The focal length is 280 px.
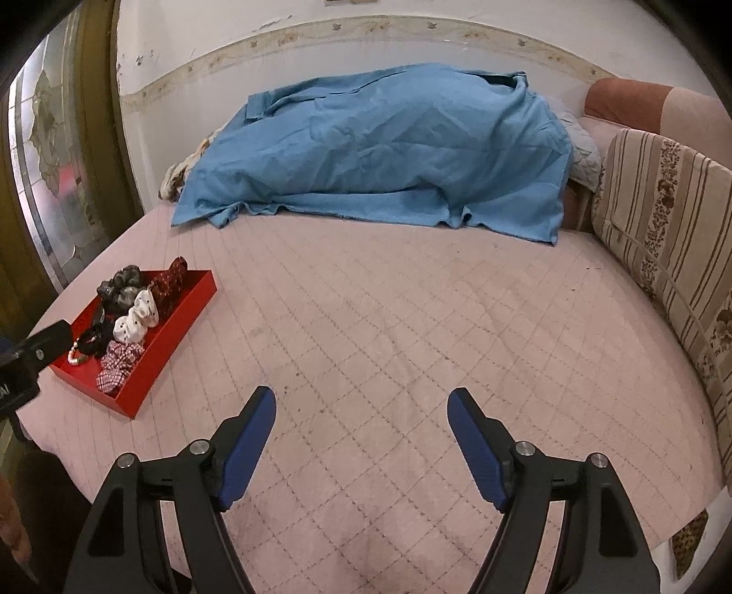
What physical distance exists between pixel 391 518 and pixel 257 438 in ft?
0.461

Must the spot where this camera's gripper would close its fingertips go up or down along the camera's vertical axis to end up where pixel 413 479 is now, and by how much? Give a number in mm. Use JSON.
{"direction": "down", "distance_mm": 91}

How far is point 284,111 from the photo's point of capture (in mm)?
668

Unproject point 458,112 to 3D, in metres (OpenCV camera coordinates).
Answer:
(0.204, -0.426, 0.452)

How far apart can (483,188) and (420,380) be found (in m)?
0.490

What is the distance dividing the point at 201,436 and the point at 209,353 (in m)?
0.109

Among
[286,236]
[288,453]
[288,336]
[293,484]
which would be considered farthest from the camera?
[286,236]

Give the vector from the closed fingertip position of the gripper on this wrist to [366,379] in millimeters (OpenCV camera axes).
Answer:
(4, 26, 139)

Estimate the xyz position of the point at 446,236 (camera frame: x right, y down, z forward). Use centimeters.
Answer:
(16.1, -14.9, 50.0)

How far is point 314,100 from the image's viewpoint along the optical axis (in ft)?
2.090

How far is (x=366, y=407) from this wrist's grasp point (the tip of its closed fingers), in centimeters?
12.4

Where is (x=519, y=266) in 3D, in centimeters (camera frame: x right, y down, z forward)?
(27.0, -8.3, 41.8)

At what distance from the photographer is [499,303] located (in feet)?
1.145

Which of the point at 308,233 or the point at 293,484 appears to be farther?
the point at 308,233

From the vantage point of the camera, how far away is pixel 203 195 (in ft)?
1.994

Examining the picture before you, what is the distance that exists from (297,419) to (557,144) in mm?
732

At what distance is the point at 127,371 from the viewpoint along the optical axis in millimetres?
225

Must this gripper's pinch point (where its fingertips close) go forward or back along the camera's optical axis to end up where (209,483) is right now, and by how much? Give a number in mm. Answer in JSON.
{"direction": "back", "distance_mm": 70}

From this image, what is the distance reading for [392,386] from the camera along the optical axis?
26.1cm

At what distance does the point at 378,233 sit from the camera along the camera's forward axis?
50.5 centimetres

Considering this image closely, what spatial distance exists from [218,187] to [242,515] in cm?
70.4

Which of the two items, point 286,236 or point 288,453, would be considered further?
point 286,236

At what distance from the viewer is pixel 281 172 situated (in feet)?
1.853

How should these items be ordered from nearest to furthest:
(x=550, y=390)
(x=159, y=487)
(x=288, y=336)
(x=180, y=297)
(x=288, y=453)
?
(x=159, y=487) < (x=288, y=453) < (x=550, y=390) < (x=288, y=336) < (x=180, y=297)

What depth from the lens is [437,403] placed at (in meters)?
0.244

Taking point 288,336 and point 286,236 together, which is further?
point 286,236

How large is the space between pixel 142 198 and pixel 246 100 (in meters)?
0.697
